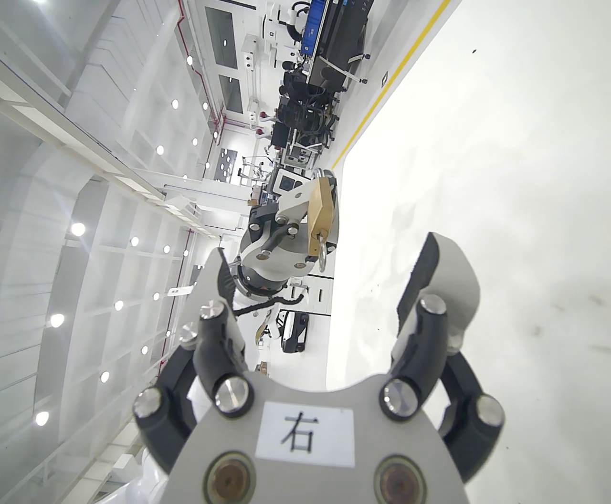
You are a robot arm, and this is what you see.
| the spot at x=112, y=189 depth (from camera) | 3.84m |
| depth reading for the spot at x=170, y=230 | 5.76m |
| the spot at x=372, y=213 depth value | 0.42m |
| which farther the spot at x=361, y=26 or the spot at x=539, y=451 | the spot at x=361, y=26 |
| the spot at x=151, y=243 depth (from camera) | 5.11m |
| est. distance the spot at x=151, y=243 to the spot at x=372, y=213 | 6.04m |
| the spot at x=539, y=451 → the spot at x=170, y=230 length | 6.79m |
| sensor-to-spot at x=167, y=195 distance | 4.85m |
